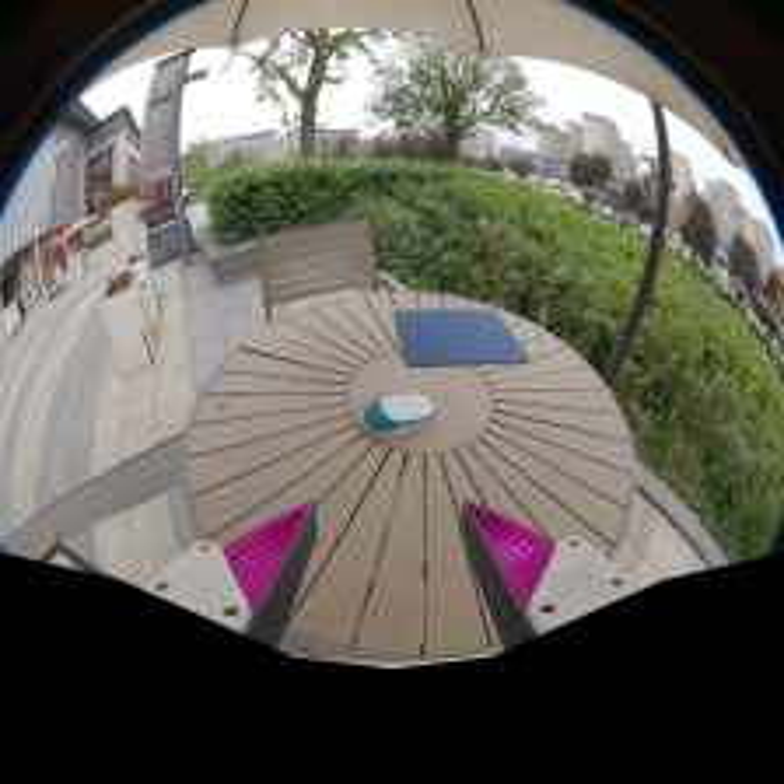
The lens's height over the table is 0.335 m.
